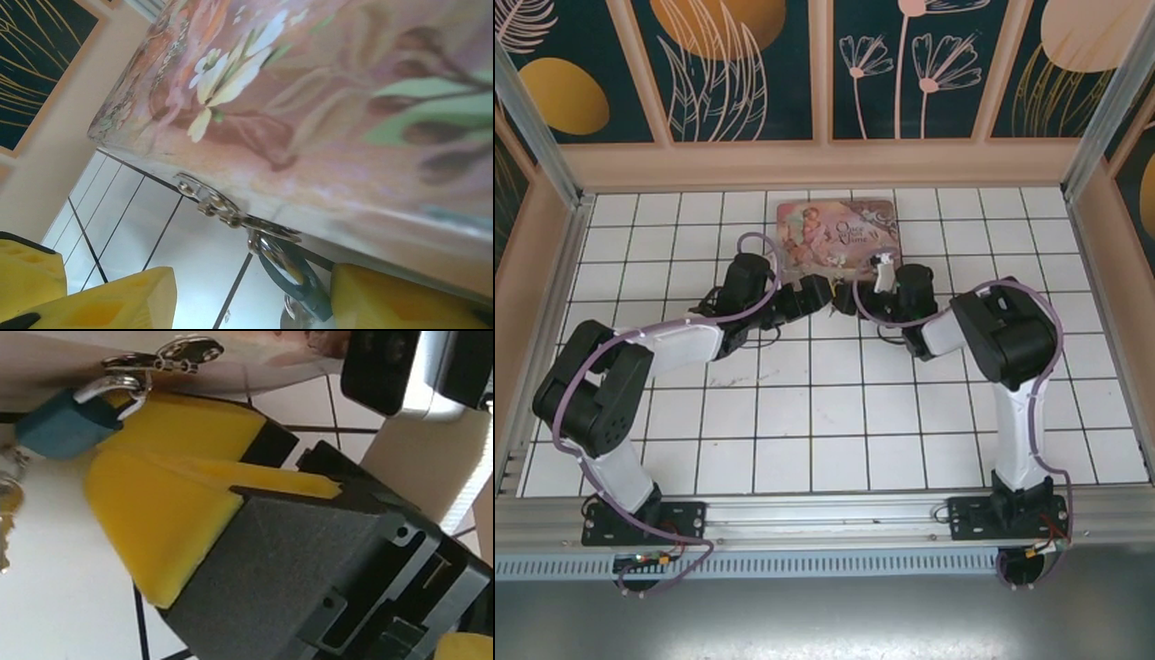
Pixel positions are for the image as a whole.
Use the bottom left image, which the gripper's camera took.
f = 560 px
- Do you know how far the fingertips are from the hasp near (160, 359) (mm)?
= 86
